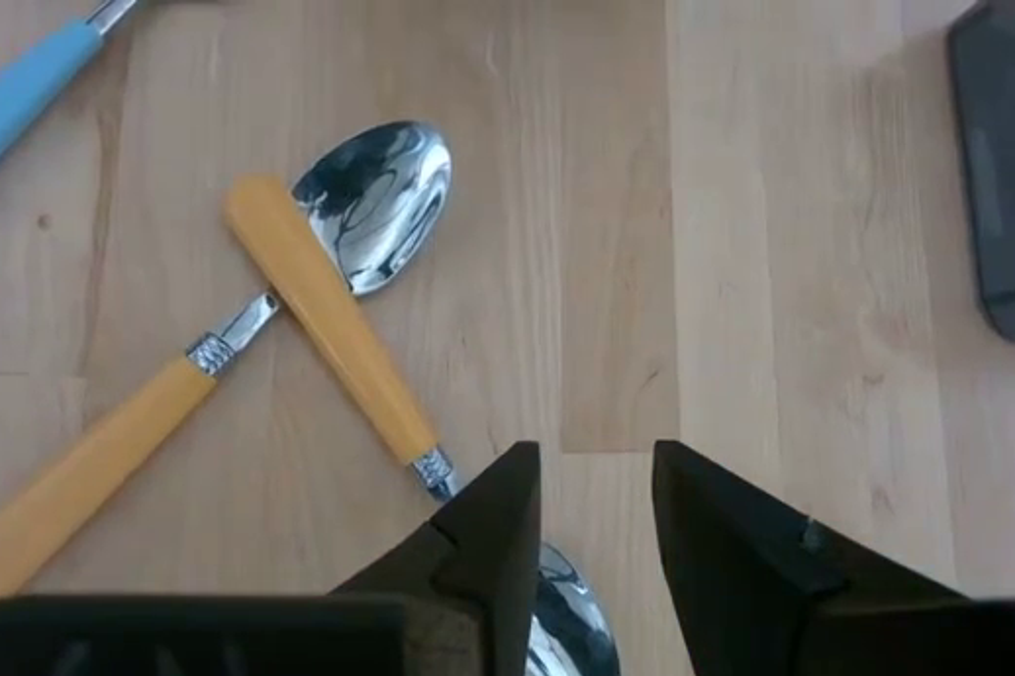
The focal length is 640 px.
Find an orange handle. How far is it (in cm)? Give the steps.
Location: (271, 228)
Edges: (241, 181), (418, 456)
Apparent span = sqrt((418 - 241)^2 + (456 - 181)^2) = 327 px
Real span ≈ 9.5 cm
Distance = focal length * real span / apparent span = 640 * 9.5 / 327 = 18.6 cm
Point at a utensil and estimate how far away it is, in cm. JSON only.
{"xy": [573, 655], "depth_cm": 18.5}
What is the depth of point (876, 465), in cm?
26.5
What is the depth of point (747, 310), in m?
0.25
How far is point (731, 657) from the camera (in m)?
0.07
